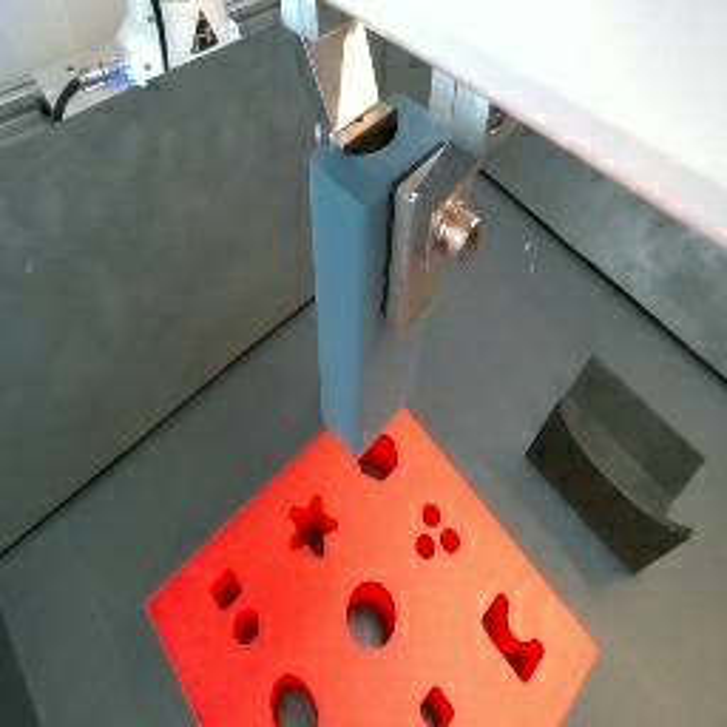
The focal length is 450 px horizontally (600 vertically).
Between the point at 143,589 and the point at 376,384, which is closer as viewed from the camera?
the point at 376,384

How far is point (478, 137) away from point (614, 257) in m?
0.53

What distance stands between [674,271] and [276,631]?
20.27 inches

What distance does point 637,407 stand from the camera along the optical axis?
42.8 cm

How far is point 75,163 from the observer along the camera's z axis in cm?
36.7

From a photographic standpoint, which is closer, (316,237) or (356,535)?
(316,237)

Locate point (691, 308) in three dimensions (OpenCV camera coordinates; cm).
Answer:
(38.3, -5.0, 50.1)

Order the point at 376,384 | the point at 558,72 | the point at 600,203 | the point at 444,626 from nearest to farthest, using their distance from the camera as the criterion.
the point at 558,72 → the point at 376,384 → the point at 444,626 → the point at 600,203

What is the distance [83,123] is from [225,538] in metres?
0.28

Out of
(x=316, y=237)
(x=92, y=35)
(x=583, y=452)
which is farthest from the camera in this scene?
(x=92, y=35)

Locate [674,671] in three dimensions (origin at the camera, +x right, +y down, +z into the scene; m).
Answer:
(0.258, 0.185, 0.356)

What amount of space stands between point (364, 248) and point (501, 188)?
1.821 feet

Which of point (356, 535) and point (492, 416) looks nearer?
point (356, 535)

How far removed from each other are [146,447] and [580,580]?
40.1 centimetres

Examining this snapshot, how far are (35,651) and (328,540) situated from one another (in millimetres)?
230

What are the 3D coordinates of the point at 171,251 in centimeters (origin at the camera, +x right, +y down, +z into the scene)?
(-17.1, -8.1, 41.3)

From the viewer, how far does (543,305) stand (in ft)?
1.73

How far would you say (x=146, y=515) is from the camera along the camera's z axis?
1.262 ft

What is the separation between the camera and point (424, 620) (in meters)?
0.32

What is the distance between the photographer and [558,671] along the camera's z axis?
307mm

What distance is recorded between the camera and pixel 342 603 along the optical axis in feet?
1.04

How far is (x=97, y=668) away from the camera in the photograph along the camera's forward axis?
1.087 feet

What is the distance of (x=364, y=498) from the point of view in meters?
0.35
